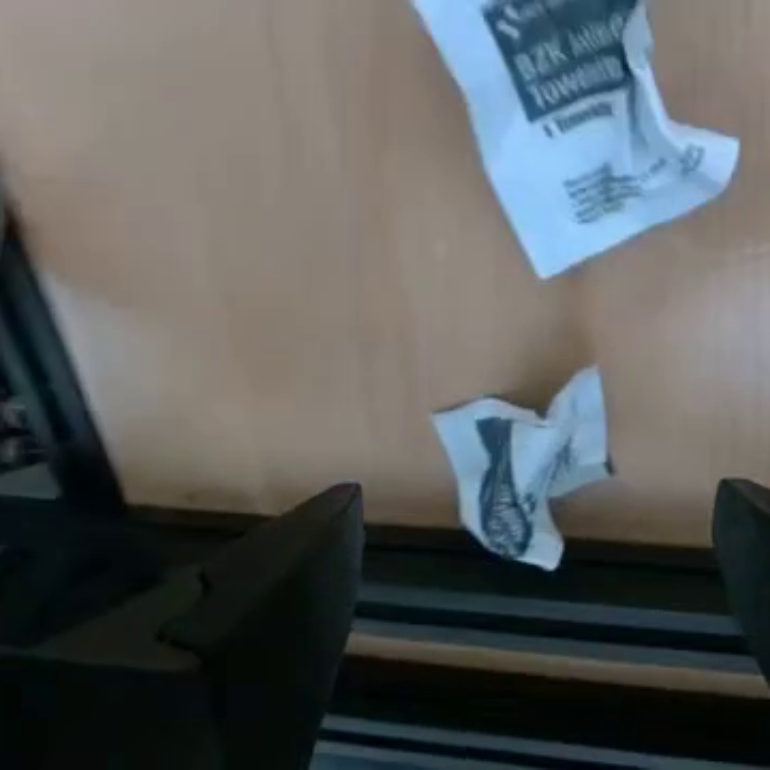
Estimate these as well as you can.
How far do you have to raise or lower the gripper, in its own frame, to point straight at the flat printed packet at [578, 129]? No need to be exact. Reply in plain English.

Seen from the wrist camera, the flat printed packet at [578, 129] sits off the gripper axis vertically, at 2 inches up.

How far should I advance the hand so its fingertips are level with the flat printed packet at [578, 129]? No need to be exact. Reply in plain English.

The fingertips would draw even with the flat printed packet at [578, 129] after a forward move of 1 inch.

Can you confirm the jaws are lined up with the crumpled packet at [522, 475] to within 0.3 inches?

No.

